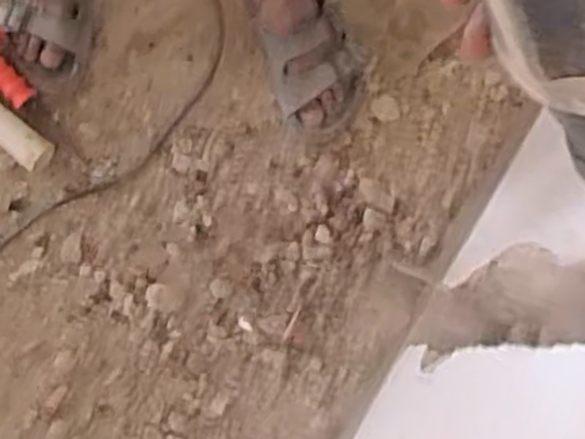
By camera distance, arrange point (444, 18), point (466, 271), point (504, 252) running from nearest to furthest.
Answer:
point (504, 252)
point (466, 271)
point (444, 18)

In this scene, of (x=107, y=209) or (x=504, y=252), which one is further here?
(x=107, y=209)

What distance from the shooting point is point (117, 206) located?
3.333 feet

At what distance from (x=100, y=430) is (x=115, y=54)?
18.72 inches

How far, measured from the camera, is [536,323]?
0.837 m

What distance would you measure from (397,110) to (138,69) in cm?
33.7

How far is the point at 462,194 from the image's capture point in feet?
3.537

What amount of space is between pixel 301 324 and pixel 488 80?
395mm

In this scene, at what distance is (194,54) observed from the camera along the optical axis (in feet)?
3.530

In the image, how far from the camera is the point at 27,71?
0.997 m

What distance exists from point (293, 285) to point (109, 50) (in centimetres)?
38.5

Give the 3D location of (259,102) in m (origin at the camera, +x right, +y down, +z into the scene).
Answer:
(-0.044, -0.152, 1.077)

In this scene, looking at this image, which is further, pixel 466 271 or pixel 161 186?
pixel 161 186

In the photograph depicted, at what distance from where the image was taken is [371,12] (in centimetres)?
111.8

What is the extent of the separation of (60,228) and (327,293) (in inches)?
13.23

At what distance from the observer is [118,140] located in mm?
1035

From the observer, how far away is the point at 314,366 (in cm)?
99.9

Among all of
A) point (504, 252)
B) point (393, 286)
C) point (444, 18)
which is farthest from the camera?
point (444, 18)

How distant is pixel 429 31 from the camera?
43.76 inches

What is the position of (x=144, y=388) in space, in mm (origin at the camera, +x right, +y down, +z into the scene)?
(-177, 202, 979)

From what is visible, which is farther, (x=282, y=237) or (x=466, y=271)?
(x=282, y=237)

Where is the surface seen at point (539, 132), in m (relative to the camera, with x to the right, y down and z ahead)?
(0.254, -0.093, 0.931)

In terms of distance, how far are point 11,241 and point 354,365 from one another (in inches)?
17.29
